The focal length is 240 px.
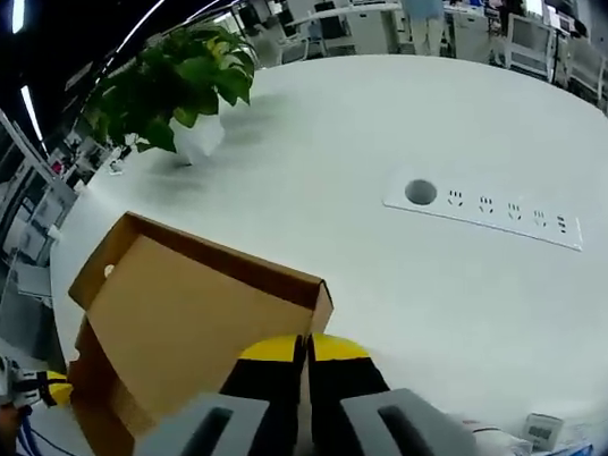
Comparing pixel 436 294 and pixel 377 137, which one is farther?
pixel 377 137

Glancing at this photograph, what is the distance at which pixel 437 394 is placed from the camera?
0.146 meters

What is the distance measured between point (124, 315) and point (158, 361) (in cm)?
8.4

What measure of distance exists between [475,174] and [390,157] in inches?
4.94

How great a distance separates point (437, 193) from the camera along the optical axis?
10.18 inches

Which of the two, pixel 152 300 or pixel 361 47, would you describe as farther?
pixel 361 47

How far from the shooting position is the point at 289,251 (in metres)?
0.280

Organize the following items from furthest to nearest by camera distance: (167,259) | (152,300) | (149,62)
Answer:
(149,62) → (167,259) → (152,300)

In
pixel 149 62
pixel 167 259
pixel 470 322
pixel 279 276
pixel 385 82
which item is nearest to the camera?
pixel 279 276

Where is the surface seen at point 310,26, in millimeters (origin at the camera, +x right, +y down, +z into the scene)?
(109, -3544, 3105)

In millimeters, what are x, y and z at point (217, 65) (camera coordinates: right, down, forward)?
(-149, -281, 323)

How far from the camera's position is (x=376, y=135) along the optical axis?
0.351 metres

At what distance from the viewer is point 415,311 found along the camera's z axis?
0.647 ft

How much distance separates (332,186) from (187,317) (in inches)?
9.28

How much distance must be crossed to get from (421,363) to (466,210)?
6.98 inches

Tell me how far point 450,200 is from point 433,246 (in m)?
0.070

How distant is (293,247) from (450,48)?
281.4 cm

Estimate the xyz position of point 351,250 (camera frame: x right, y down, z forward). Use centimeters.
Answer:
(5.1, 2.4, 25.6)

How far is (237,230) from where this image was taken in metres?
0.325

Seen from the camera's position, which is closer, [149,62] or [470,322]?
[470,322]

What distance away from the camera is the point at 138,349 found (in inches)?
6.41

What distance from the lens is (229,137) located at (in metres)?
0.504

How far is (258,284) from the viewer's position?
0.573 feet
